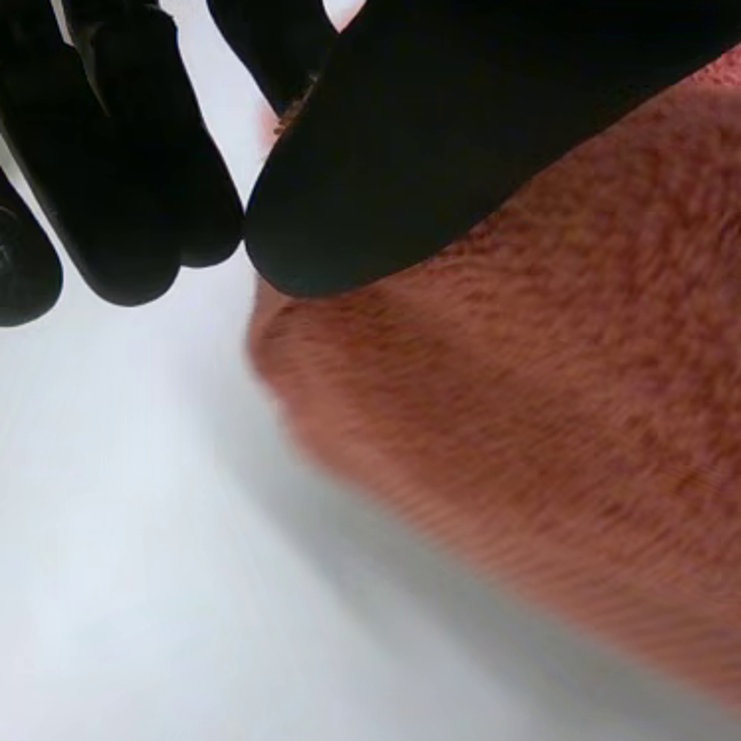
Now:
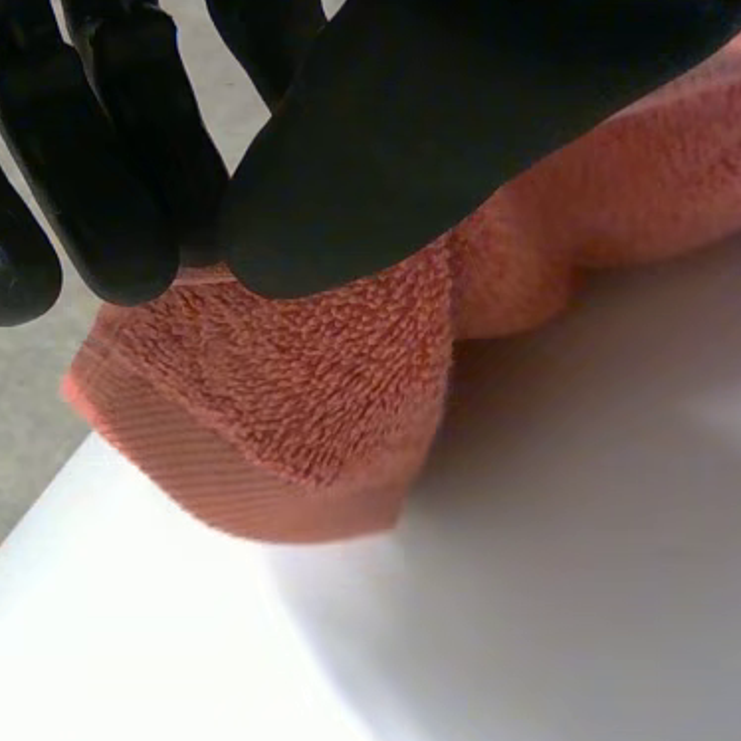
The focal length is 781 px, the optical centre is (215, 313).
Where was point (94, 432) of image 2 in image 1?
out of view
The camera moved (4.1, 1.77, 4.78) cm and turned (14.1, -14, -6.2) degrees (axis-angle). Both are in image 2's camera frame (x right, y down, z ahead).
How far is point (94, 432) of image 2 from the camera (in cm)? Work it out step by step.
Same point in image 1: out of view, so can't triangulate
Estimated depth ≈ 60.3 cm
